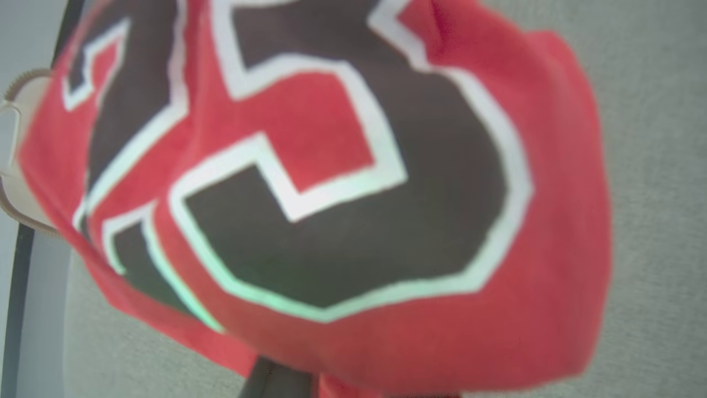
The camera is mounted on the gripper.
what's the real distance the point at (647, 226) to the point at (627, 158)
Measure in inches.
approx 1.3 in

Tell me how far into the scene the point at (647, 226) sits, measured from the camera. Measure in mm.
122 mm from the camera.

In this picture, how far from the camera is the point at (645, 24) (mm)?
127 mm.

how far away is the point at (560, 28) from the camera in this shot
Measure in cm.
Its depth is about 13.1 cm.

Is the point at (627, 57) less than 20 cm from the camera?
Yes.

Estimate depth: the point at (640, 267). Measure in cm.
Approximately 12.2 cm.

